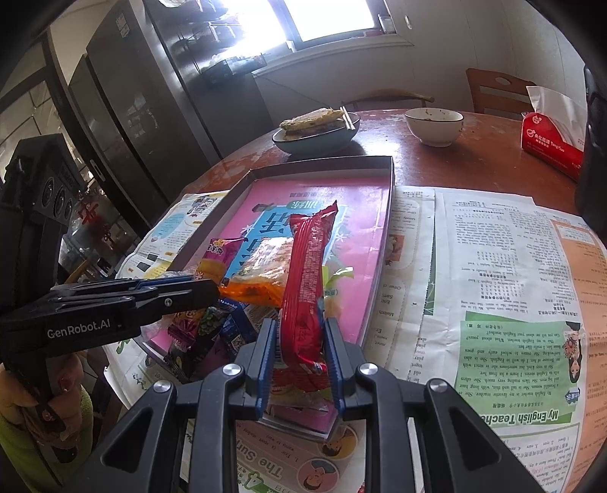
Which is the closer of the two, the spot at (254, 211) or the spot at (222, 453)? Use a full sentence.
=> Looking at the spot at (254, 211) and the spot at (222, 453), the camera sits closer to the spot at (222, 453).
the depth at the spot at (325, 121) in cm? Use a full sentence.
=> Along the camera's viewing axis, the spot at (325, 121) is 37.7 cm out.
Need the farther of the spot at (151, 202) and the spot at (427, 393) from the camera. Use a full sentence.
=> Measured from the camera, the farther of the spot at (151, 202) and the spot at (427, 393) is the spot at (151, 202).
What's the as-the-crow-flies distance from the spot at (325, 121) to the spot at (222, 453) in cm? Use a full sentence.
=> The distance separating the spot at (325, 121) and the spot at (222, 453) is roughly 46.5 cm.
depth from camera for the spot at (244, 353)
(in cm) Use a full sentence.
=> The estimated depth of the spot at (244, 353) from the camera is 8.8 cm.
